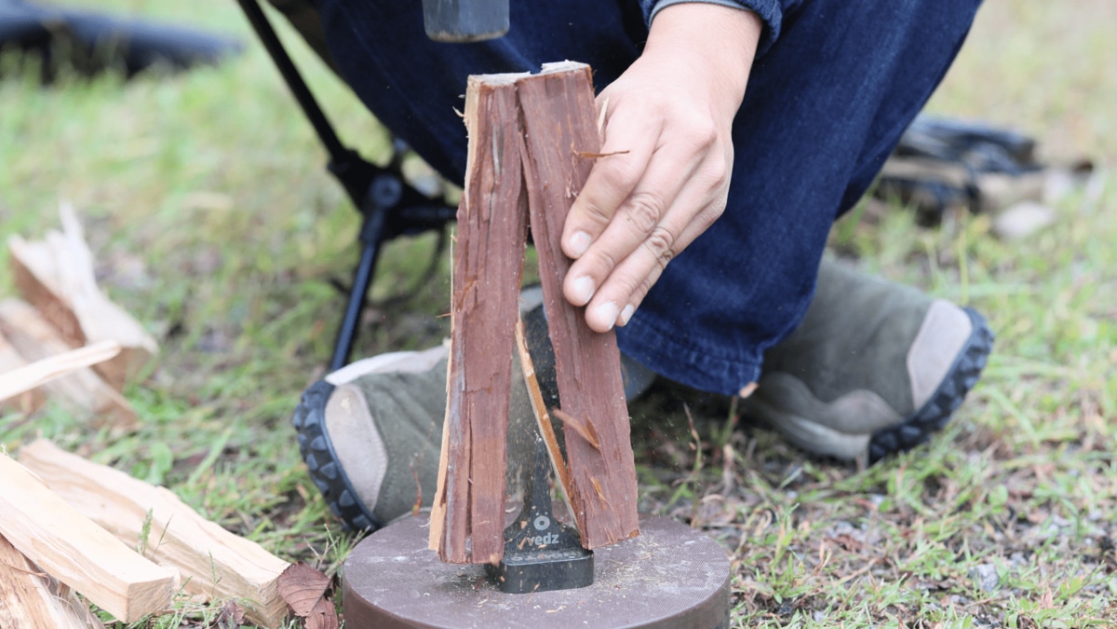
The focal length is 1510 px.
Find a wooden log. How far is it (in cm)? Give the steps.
Pixel: (480, 330)
Edge pixels: (467, 562), (497, 75)
Apparent span = √((497 - 467)² + (562 - 75)²) = 488 px
True span ≈ 22.4 cm
Depth = focal length · true span / apparent span = 1510 · 22.4 / 488 = 69.3 cm
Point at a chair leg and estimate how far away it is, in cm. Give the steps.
Pixel: (359, 285)
Edge pixels: (336, 369), (380, 207)
Apparent span = √((380 - 336)² + (369 - 207)²) = 168 px
True span ≈ 11.5 cm
Depth = focal length · true span / apparent span = 1510 · 11.5 / 168 = 103.4 cm
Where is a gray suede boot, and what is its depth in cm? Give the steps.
Pixel: (403, 426)
Edge pixels: (306, 466), (638, 365)
Apparent span = √((638 - 306)² + (466 - 365)²) = 347 px
True span ≈ 19.5 cm
Depth = focal length · true span / apparent span = 1510 · 19.5 / 347 = 84.9 cm
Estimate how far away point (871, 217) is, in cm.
137.2
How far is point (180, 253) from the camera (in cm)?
132.2
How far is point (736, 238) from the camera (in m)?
0.821
